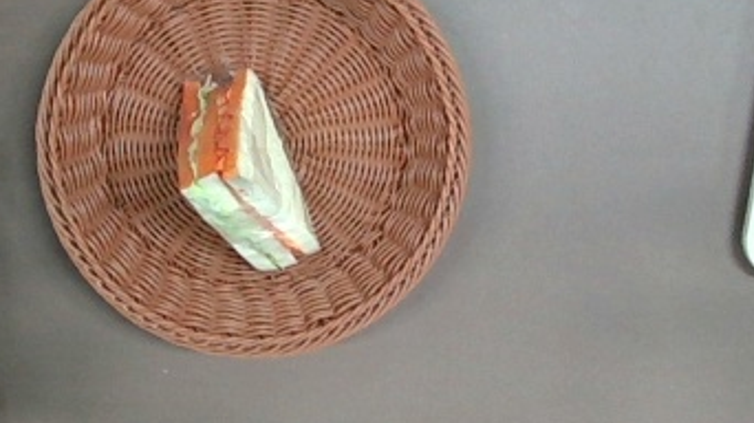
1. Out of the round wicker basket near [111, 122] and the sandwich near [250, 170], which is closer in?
Should be the sandwich.
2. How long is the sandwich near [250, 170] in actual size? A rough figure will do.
I'd say 14 cm.
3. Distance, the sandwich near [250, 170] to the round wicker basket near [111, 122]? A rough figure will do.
I get 15 cm.
